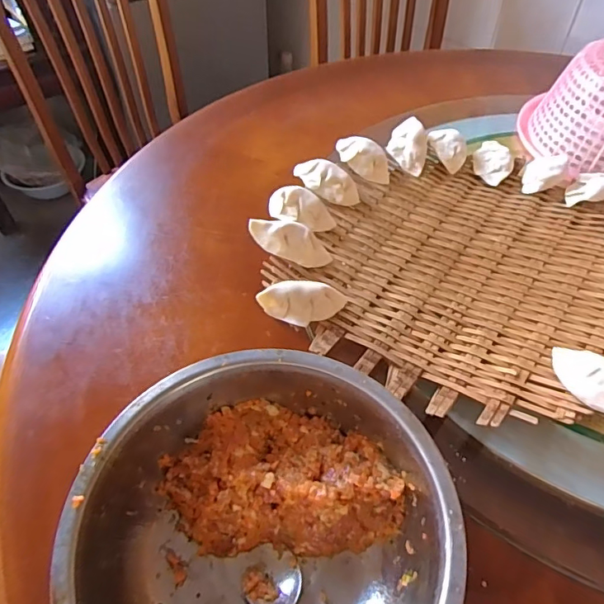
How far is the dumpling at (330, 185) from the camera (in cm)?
51.7
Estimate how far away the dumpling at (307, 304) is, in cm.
41.2
